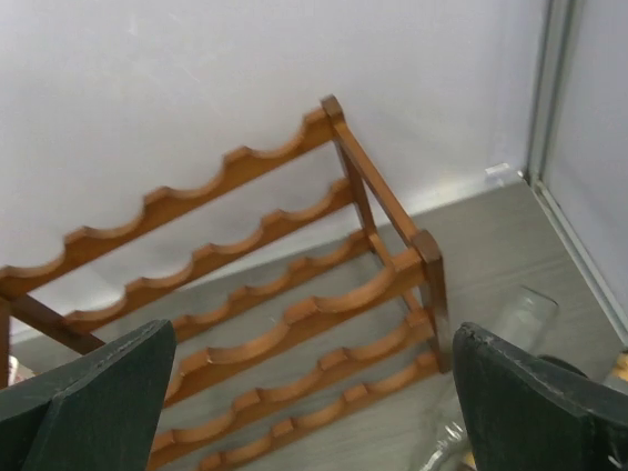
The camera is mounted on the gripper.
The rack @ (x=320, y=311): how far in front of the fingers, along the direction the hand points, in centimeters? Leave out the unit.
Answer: 14.2
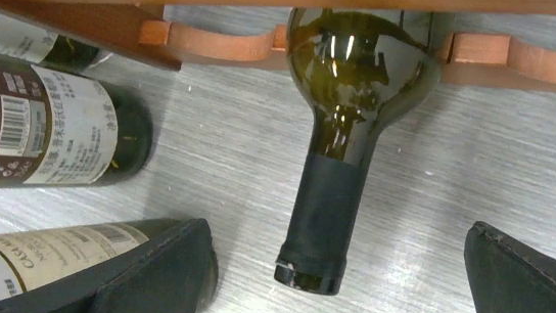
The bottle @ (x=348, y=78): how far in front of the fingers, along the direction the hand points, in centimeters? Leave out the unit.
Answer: 6.8
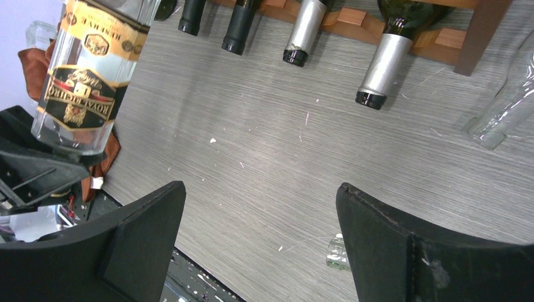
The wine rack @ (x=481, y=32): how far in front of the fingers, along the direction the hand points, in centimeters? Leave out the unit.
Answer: 9.1
